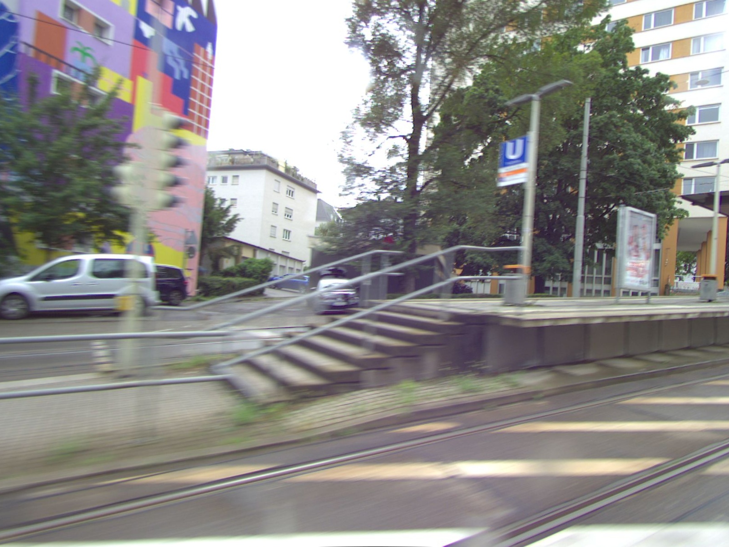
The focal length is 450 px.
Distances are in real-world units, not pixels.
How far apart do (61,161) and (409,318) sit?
40.1ft

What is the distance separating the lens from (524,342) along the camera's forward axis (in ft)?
22.2

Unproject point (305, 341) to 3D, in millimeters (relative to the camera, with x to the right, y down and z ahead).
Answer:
(-850, 950, 6515)

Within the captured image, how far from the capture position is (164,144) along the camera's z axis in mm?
6618

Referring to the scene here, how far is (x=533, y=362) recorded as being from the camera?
652 centimetres

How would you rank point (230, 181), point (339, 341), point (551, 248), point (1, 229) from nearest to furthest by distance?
point (339, 341)
point (1, 229)
point (551, 248)
point (230, 181)

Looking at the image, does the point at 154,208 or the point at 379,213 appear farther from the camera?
the point at 154,208

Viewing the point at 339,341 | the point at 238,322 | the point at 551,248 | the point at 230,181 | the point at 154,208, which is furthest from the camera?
the point at 230,181

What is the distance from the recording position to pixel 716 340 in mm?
9269

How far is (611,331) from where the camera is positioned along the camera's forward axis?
311 inches

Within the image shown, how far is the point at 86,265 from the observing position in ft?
41.8

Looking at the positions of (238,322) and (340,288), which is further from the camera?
(340,288)

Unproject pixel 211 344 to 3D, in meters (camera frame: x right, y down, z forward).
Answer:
(-2.52, 1.14, 7.51)

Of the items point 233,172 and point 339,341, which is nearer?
point 339,341

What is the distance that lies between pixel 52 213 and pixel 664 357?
52.1 ft

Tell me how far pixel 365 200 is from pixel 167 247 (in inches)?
451

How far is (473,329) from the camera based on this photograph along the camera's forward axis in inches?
243

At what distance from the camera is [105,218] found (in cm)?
1501

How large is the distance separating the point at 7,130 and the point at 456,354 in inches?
524

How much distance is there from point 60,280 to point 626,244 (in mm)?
14682

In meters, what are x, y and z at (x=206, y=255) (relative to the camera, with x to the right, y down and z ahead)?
(-10.91, -1.18, 31.39)

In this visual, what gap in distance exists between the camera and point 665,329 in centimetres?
892

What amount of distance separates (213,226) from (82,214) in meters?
12.6
